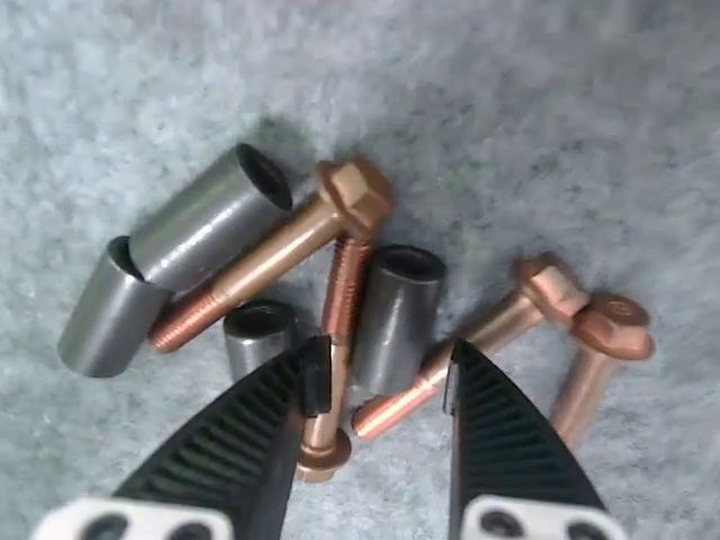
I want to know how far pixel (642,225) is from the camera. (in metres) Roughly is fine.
The camera is 0.12 metres from pixel (642,225).
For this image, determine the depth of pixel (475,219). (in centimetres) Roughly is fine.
Estimated at 12 centimetres.
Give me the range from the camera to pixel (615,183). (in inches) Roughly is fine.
5 inches.
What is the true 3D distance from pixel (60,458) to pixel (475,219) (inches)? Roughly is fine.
approx 6 inches
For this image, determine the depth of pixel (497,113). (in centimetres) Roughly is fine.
11 centimetres.
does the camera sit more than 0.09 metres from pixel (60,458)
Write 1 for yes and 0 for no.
1
